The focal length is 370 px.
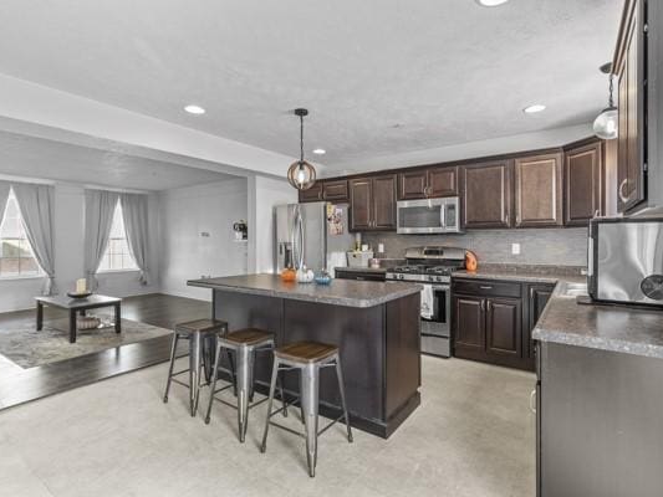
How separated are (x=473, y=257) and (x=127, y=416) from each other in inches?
147

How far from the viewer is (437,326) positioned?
4.02 meters

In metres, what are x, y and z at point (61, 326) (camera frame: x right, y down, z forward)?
(-4.03, 1.16, 5.61)

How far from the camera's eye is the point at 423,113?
3.55m

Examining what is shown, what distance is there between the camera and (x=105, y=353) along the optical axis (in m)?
4.26

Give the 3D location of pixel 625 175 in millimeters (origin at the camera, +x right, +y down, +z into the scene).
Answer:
(1301, -322, 1585)

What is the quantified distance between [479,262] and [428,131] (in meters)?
1.72

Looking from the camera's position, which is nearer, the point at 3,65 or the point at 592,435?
the point at 592,435

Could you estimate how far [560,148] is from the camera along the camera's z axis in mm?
3670

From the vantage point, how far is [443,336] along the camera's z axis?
13.1ft

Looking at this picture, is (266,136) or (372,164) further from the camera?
(372,164)

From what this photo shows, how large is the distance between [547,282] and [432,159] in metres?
2.25

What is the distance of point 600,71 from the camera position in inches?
103

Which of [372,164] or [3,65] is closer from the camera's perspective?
[3,65]

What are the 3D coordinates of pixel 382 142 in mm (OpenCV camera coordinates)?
(645, -1335, 4584)

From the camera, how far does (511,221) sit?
3977 millimetres

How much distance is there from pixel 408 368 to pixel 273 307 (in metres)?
1.17

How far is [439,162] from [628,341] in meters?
3.87

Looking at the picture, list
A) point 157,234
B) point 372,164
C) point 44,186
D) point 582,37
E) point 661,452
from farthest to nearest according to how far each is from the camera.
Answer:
point 157,234, point 44,186, point 372,164, point 582,37, point 661,452

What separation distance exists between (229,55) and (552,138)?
11.6 feet

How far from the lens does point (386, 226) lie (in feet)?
16.1

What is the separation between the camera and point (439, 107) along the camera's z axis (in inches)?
133

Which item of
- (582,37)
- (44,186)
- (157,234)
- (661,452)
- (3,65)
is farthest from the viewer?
(157,234)
